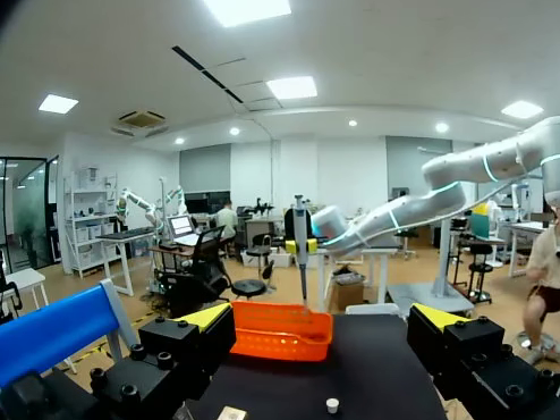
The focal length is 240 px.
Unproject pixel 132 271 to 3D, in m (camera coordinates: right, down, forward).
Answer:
(-2.618, 1.013, 3.514)

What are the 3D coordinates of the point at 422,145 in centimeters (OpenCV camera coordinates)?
(324.5, -154.7, 474.7)

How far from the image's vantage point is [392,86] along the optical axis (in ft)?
8.93

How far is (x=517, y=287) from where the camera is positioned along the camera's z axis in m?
1.80

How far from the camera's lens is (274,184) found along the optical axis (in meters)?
5.40

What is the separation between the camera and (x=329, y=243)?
2.392 ft

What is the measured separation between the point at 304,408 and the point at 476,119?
4.75 meters

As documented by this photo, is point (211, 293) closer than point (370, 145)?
Yes

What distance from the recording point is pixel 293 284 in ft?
10.05

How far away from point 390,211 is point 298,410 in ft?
1.94

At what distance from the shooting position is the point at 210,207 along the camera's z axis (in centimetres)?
572.7

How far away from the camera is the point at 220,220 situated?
4.65 m

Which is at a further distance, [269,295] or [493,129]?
[493,129]

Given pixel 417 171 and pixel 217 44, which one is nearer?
pixel 217 44

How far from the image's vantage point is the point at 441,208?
1.938 ft

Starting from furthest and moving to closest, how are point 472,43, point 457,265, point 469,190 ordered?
point 469,190
point 457,265
point 472,43

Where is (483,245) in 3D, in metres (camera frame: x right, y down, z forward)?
(2.240, 0.388, 1.949)

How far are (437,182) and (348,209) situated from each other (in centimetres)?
462.9

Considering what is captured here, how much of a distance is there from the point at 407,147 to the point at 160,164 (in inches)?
238.47

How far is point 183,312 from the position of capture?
2.01 meters

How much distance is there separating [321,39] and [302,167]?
11.148 ft

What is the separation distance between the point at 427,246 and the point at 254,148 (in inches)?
178.42

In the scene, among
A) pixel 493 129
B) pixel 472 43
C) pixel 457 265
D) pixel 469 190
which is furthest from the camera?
pixel 469 190
